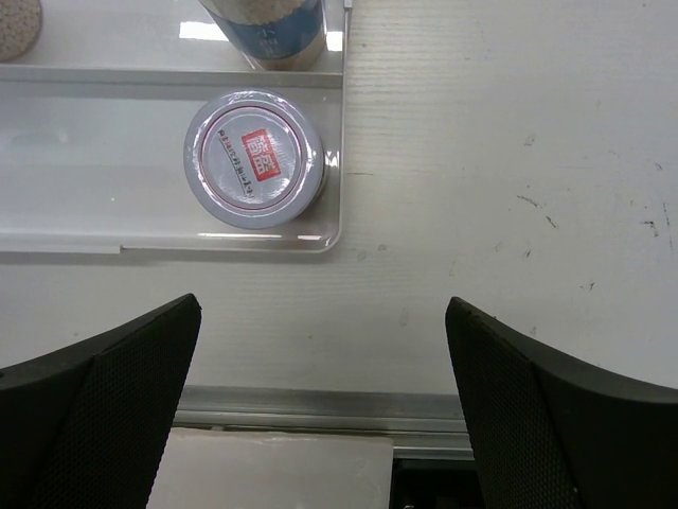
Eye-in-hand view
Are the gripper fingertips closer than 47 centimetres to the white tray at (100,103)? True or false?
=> True
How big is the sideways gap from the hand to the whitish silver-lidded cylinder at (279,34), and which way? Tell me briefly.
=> Approximately 2.2 centimetres to the left.
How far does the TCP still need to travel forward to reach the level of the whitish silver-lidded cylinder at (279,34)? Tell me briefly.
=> About 11.9 centimetres.
